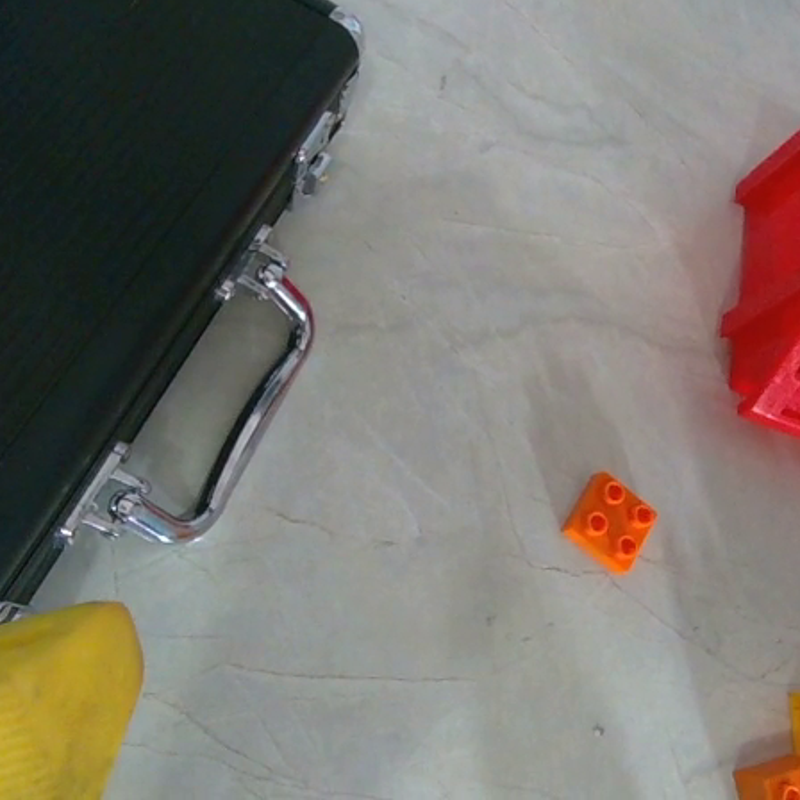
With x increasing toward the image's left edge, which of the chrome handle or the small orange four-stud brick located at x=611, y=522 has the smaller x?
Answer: The small orange four-stud brick.
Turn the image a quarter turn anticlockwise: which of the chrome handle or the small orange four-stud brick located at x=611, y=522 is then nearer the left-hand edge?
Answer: The chrome handle.
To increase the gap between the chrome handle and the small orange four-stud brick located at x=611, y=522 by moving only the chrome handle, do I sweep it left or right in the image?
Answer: Left.
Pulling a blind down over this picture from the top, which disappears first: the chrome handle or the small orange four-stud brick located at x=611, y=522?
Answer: The chrome handle.
